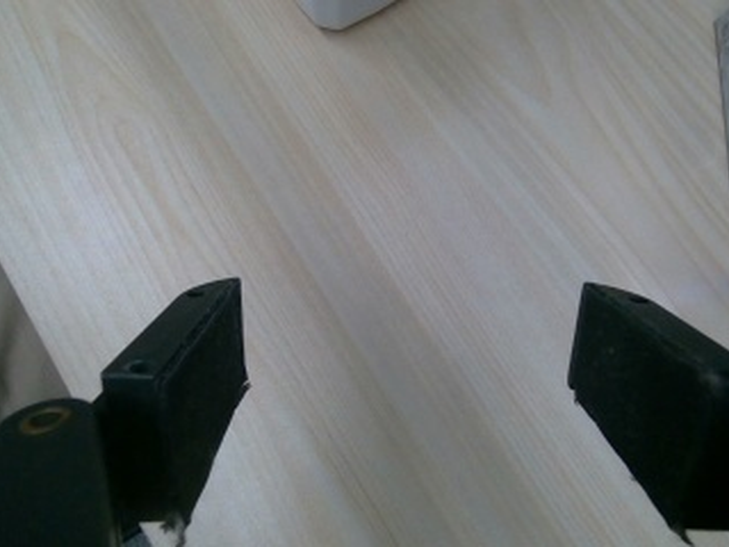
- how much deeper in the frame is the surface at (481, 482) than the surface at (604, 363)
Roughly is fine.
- 103 millimetres
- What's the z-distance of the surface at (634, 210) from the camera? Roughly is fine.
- 214 millimetres
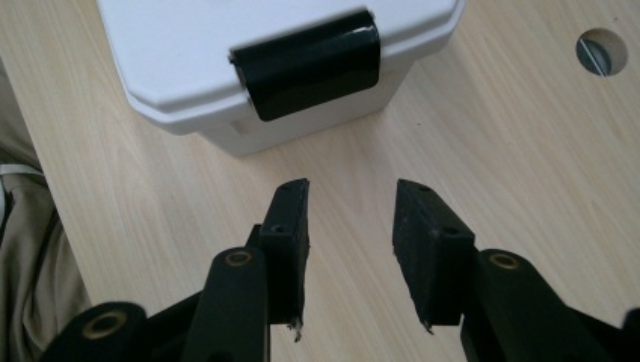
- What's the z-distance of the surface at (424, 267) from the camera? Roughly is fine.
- 79 millimetres
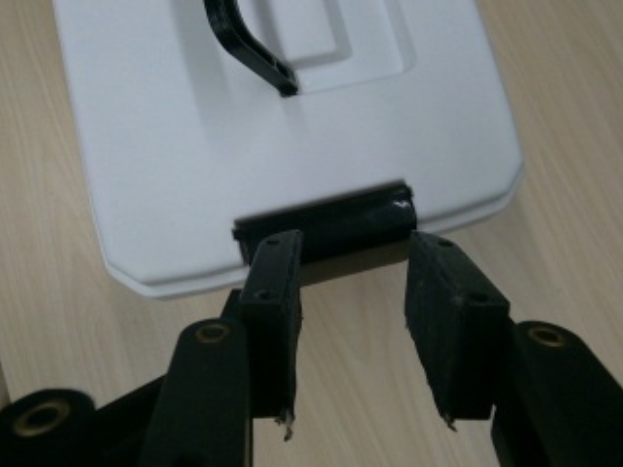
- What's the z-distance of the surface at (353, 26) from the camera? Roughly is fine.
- 182 millimetres
